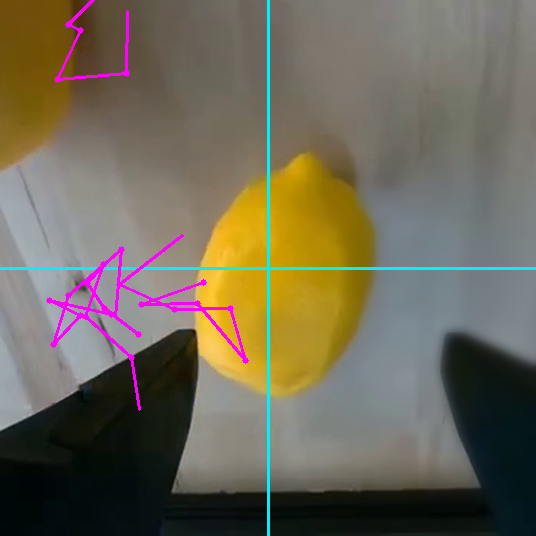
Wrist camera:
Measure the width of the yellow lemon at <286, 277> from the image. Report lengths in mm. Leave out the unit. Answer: 42
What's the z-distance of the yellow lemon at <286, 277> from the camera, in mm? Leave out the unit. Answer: 112
